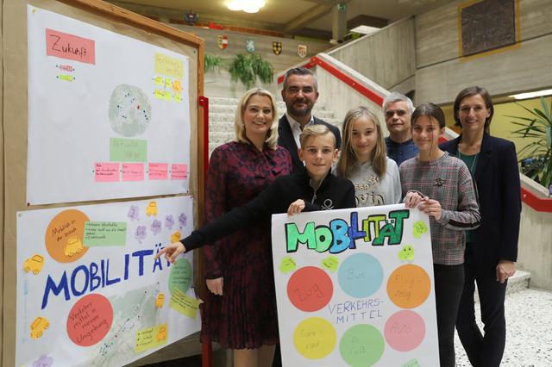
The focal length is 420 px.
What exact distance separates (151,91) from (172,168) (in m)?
0.38

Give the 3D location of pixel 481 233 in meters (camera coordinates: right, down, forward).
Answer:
(1.08, 0.27, 2.21)

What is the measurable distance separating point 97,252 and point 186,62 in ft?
3.41

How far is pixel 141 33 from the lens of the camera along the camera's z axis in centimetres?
192

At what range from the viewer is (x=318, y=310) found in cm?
185

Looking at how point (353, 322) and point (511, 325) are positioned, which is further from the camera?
point (511, 325)

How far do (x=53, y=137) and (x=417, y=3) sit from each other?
806cm

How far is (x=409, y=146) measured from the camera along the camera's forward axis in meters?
2.56

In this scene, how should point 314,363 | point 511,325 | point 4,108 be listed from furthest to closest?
point 511,325 > point 314,363 > point 4,108

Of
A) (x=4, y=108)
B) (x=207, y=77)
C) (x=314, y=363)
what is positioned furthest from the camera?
(x=207, y=77)

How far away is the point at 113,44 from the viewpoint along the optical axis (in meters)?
1.79

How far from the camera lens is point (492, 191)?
2203mm

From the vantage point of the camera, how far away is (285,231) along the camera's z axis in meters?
1.84

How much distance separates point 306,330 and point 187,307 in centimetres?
67

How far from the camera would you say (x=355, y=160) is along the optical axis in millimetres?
2092

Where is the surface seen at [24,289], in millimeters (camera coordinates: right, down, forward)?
(-903, 383, 1508)

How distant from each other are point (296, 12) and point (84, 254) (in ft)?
36.8

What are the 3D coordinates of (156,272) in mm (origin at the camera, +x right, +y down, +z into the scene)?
(-574, 429, 2018)

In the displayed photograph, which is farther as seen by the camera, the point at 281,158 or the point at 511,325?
the point at 511,325

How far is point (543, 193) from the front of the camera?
14.5 feet

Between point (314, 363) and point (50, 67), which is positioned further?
point (314, 363)

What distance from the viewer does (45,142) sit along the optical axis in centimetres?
154

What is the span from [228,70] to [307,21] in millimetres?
3614
